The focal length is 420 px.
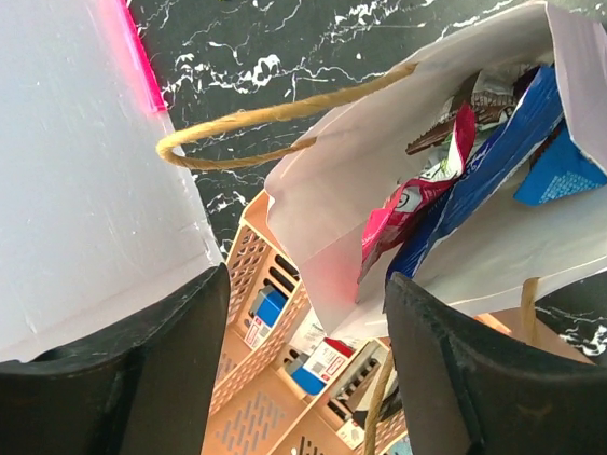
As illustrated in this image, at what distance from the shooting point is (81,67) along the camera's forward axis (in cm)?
50.2

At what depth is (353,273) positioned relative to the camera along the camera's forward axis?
0.776ft

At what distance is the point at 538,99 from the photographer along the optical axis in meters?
0.153

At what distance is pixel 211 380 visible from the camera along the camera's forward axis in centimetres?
12.7

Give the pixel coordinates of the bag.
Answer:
[330,181]

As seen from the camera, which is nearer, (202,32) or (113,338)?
(113,338)

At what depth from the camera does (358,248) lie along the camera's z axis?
24.4 cm

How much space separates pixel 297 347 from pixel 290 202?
0.358 meters

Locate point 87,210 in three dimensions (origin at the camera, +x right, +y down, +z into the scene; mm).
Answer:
(-252, -19, 495)

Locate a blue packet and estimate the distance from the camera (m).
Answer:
[492, 161], 0.176 m

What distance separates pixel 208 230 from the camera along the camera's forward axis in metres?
0.594

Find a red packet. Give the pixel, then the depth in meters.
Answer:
(405, 209), 0.187 meters

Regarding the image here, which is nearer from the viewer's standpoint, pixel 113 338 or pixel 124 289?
pixel 113 338

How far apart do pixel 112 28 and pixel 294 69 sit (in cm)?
27.3

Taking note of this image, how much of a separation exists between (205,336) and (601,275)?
0.329 metres

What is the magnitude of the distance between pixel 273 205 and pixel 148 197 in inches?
14.96

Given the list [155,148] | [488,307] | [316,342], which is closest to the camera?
[488,307]

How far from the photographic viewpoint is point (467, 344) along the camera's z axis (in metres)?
0.082

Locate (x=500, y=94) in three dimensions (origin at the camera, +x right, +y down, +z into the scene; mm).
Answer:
(102, -69, 215)

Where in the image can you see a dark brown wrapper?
(481, 107)

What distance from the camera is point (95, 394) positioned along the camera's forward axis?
2.39 inches
